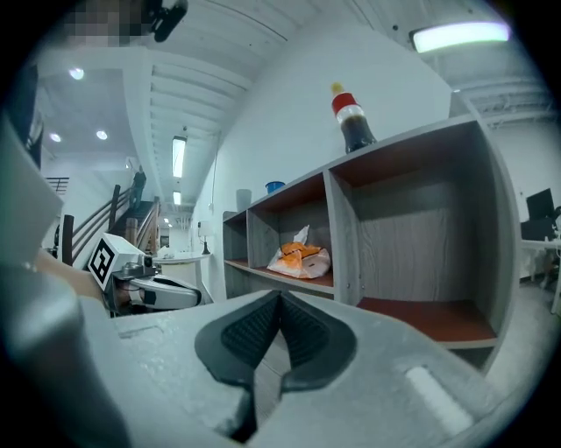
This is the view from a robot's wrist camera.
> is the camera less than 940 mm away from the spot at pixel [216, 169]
No
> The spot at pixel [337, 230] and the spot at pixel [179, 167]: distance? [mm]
That's roughly 2765 mm.
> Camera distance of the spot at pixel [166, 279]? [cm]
Somewhere near 17.7 cm.
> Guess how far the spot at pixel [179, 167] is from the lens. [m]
Looks like 1.906 m.
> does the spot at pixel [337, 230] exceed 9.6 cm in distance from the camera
Yes
